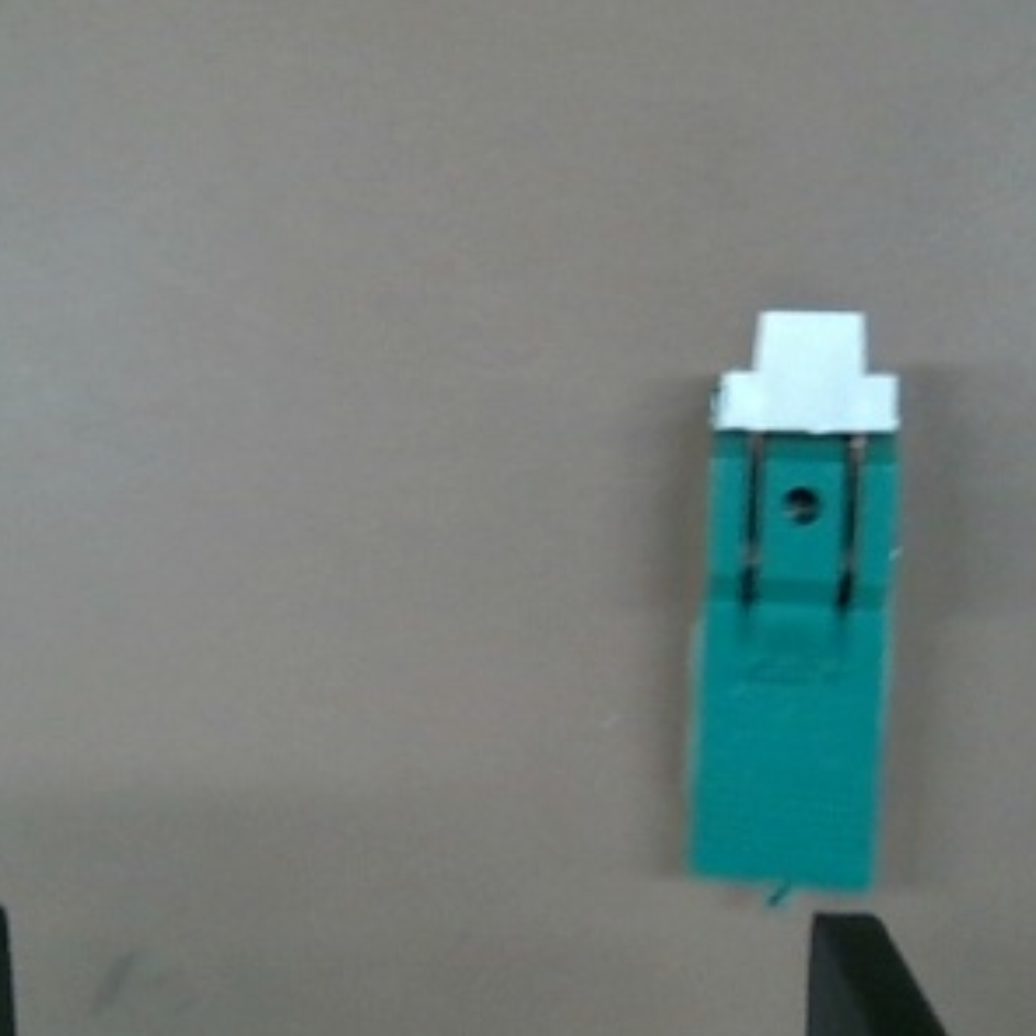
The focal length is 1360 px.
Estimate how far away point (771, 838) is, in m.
0.320
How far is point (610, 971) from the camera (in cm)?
35.6
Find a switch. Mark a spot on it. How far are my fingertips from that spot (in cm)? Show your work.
Where the fingertips would meet: pixel (408, 989), depth: about 16.4 cm
Switch: pixel (799, 638), depth: about 31.8 cm
Forward = object depth - fingertip depth = 31.8 - 16.4 = 15.4 cm
Right of the fingertips: about 8.2 cm
Down from the fingertips: about -2.4 cm
Distance = sqrt(forward^2 + right^2 + down^2) = sqrt(15.4^2 + 8.2^2 + (-2.4)^2) = 17.6 cm
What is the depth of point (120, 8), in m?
0.390
